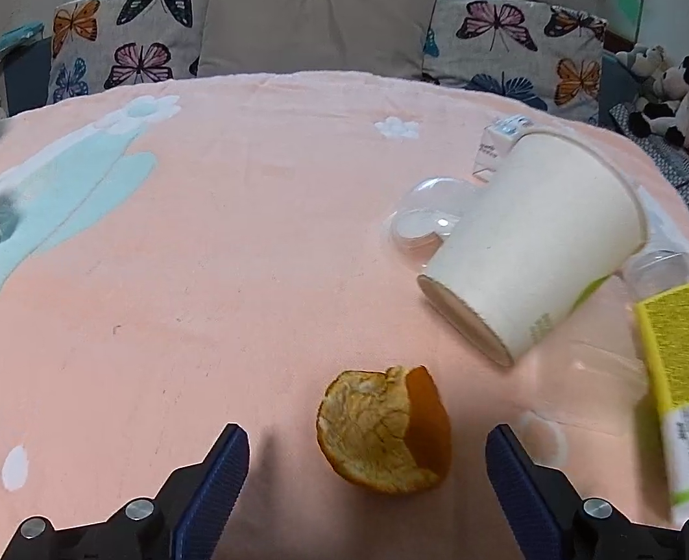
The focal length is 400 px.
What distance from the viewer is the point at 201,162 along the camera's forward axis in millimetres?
270

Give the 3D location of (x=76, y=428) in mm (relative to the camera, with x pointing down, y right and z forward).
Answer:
(58, -114, 132)

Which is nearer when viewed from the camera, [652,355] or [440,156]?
[652,355]

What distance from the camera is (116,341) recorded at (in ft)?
0.535

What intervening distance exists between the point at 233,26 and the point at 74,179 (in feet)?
2.727

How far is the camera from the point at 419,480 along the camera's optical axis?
0.379 ft

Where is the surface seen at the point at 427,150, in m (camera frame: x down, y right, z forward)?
(-0.103, 0.064, 0.299)

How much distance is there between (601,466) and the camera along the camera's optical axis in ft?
0.427

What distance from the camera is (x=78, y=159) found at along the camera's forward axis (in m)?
0.285

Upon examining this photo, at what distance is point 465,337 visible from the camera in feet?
0.569

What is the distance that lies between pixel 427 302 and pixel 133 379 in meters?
0.139

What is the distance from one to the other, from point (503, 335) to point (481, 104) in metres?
0.347

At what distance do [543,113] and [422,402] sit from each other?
1.409 feet

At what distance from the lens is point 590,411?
5.87 inches

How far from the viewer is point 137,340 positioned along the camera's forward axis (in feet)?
0.539

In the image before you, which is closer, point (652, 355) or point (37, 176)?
point (652, 355)

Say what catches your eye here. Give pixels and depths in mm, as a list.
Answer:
- orange peel (385, 431): 117 mm
- pink blanket (235, 211): 230 mm
- paper cup (534, 240): 130 mm

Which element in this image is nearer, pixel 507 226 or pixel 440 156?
pixel 507 226
